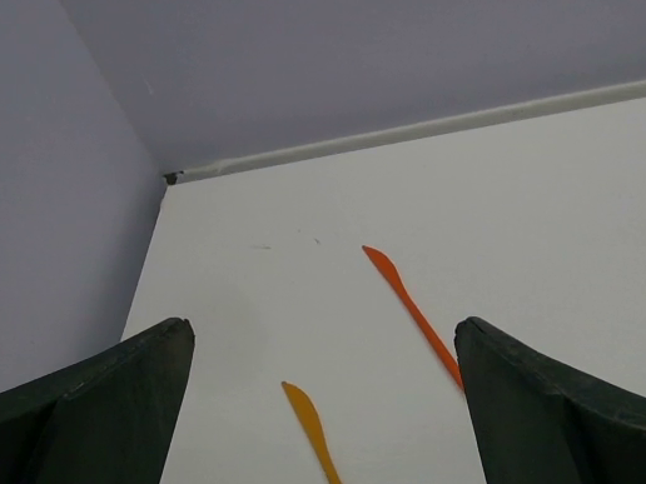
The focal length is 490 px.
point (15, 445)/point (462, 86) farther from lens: point (462, 86)
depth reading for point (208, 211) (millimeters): 539
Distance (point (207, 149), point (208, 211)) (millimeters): 112
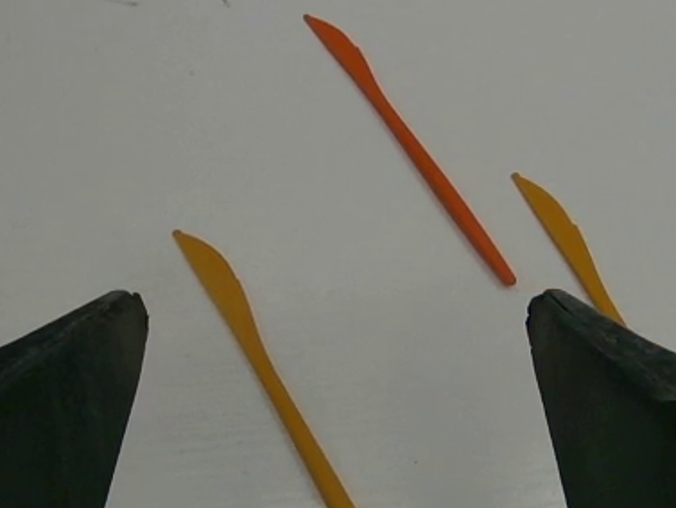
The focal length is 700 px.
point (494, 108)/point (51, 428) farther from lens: point (494, 108)
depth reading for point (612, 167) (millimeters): 332
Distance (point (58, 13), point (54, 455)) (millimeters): 329
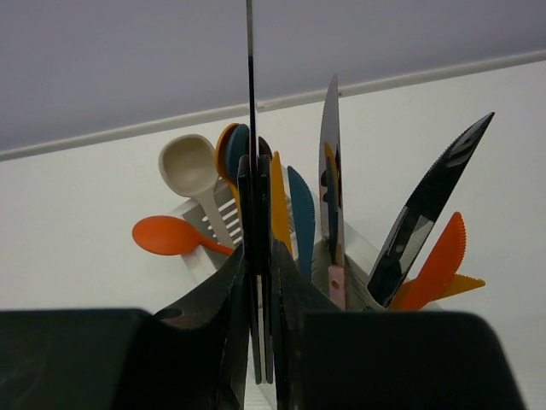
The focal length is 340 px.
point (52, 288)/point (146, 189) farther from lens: point (146, 189)
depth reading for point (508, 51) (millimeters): 504
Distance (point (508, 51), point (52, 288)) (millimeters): 721
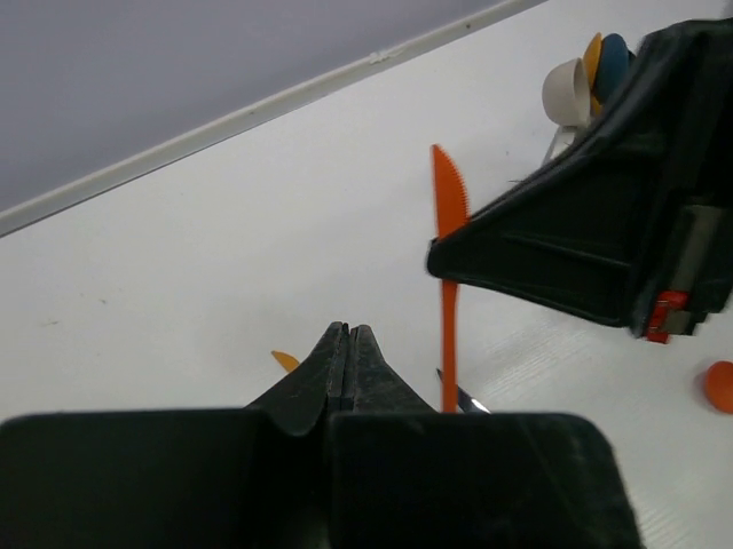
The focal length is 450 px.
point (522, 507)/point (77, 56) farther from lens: point (77, 56)
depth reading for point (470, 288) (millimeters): 442
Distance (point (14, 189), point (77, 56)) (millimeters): 184
